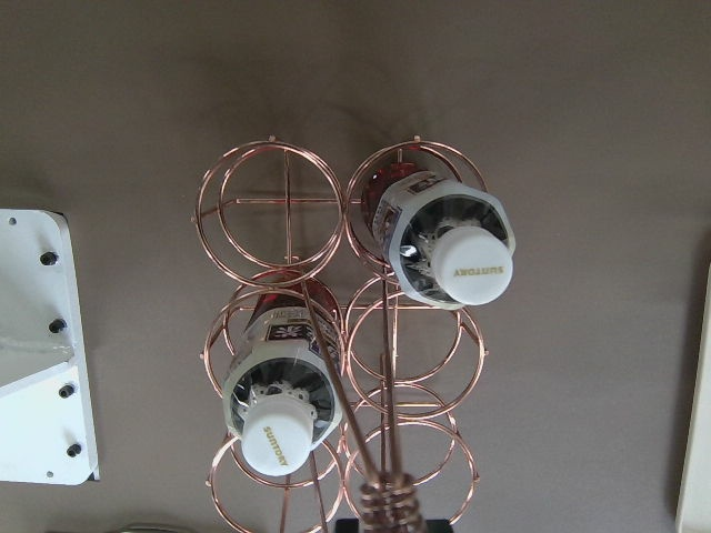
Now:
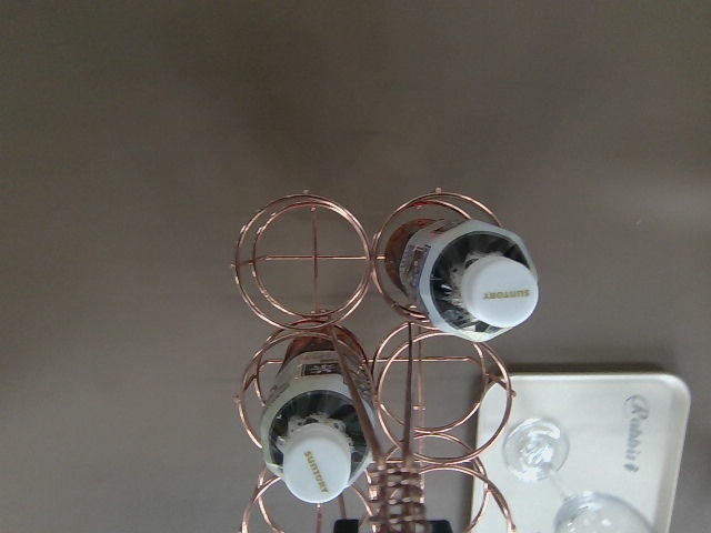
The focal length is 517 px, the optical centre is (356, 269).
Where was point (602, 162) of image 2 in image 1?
out of view
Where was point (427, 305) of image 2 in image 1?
moved
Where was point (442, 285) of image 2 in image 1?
moved
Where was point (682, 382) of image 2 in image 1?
out of view
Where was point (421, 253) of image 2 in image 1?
moved
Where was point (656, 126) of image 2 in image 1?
out of view
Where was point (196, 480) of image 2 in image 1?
hidden
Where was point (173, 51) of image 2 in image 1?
out of view
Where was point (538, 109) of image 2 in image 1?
out of view
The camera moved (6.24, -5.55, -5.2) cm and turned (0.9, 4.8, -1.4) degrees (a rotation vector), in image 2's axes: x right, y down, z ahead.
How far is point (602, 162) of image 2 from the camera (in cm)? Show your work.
Match in image 1: out of view, so can't triangulate
Depth by eye ≈ 45.4 cm
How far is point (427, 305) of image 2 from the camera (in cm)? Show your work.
Match in image 1: it moved, so can't triangulate
Depth by eye ≈ 27.7 cm
